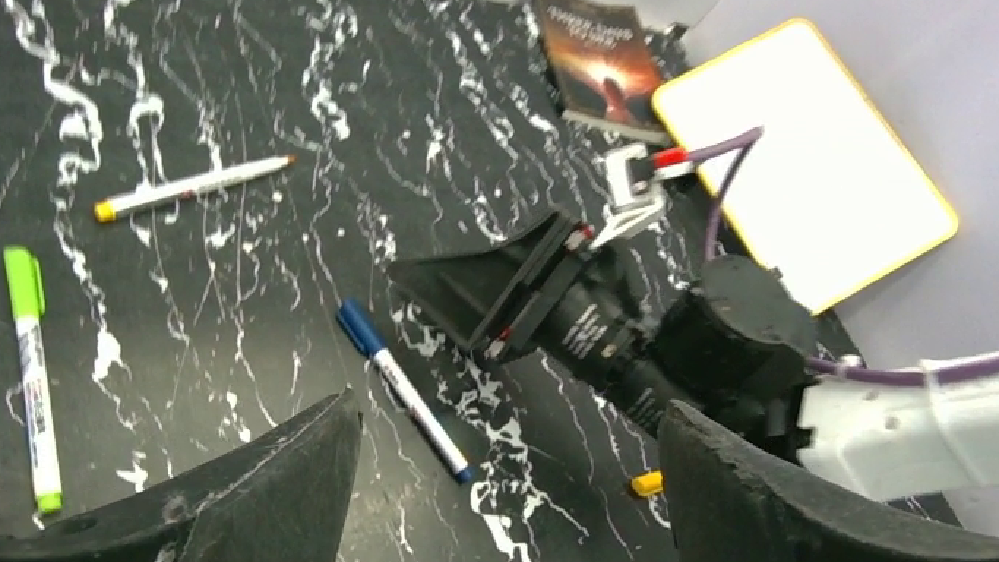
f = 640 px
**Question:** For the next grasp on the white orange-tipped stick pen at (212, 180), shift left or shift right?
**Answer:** Left, I think.

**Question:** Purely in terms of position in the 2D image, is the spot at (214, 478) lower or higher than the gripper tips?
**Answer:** In the 2D image, the spot at (214, 478) appears lower than the gripper tips.

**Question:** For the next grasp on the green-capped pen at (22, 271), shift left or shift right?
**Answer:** Left, I think.

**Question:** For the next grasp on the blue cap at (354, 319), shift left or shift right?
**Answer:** Left, I think.

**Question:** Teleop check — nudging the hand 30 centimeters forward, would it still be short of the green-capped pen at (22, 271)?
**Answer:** No.

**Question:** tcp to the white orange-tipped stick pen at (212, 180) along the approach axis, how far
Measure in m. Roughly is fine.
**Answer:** It's 0.26 meters.

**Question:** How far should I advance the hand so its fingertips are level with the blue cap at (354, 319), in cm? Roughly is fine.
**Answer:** About 19 centimeters along the axis.

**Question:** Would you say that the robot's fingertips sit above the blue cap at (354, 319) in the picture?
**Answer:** No.

